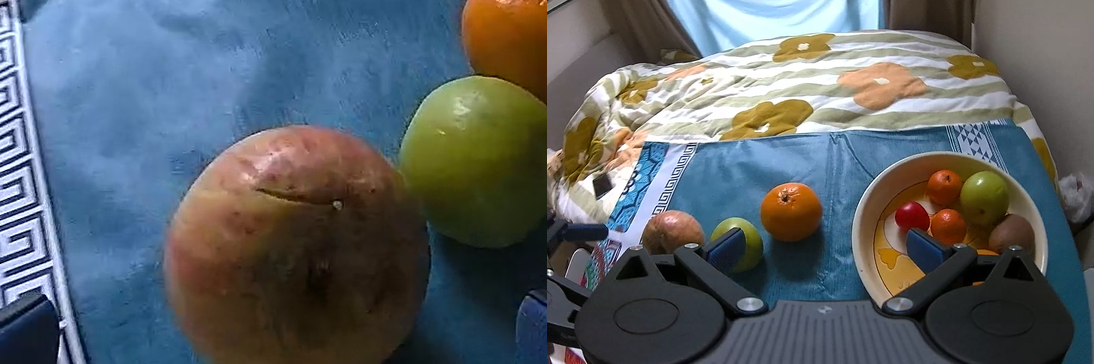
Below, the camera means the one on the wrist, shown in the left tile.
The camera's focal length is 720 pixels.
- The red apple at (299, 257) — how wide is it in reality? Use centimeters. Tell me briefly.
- The red apple at (299, 257) measures 6.9 cm across.
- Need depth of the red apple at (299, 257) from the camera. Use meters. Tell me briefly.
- In this image, the depth of the red apple at (299, 257) is roughly 0.170 m.
